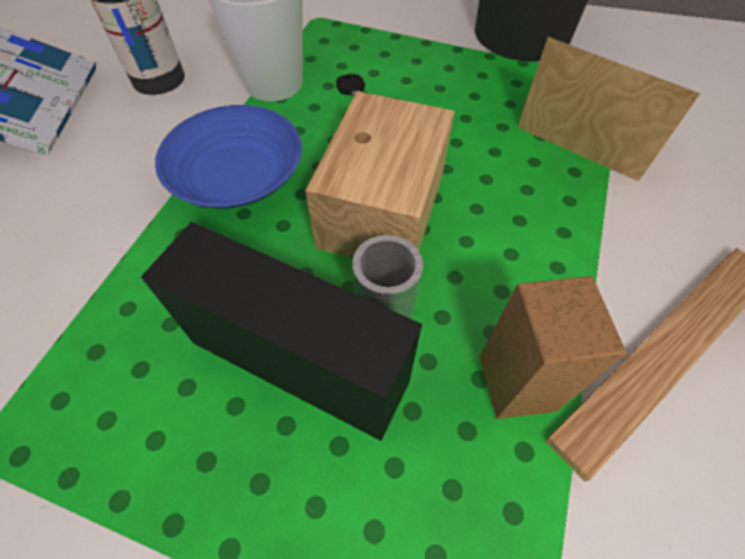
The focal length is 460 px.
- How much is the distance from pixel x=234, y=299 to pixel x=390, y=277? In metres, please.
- approx. 0.10 meters
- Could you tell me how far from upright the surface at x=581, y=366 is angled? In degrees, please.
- approx. 0 degrees
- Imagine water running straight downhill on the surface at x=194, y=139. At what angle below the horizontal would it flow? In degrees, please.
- approx. 45 degrees
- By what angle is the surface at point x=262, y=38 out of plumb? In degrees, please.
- approx. 7 degrees
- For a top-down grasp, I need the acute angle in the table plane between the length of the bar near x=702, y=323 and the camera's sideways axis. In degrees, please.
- approx. 39 degrees
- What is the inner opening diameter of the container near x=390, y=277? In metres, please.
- approx. 0.03 meters
